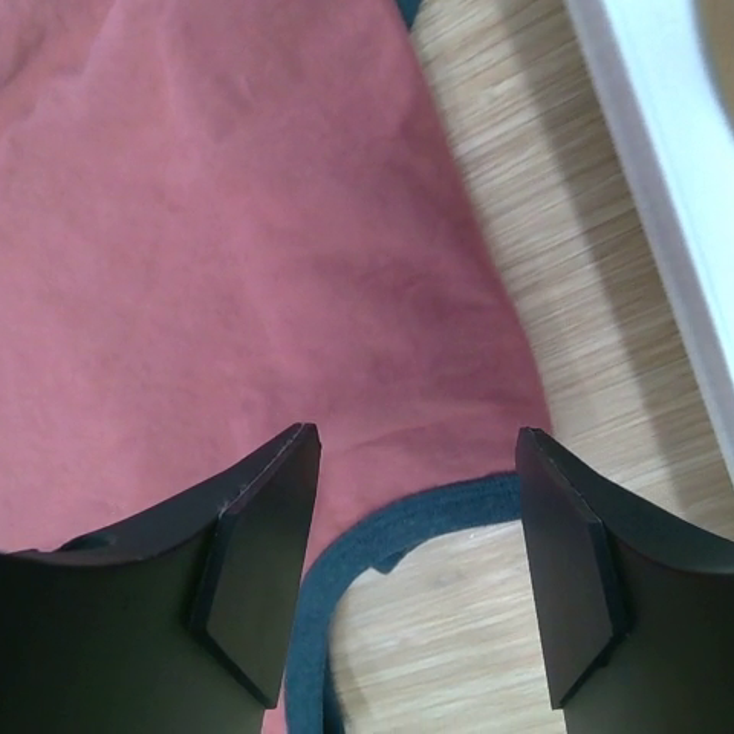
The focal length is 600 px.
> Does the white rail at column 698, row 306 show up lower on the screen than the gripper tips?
No.
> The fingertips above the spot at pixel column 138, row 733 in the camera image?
Yes.
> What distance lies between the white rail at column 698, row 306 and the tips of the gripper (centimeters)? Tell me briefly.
The white rail at column 698, row 306 lies roughly 7.7 centimeters from the fingertips.
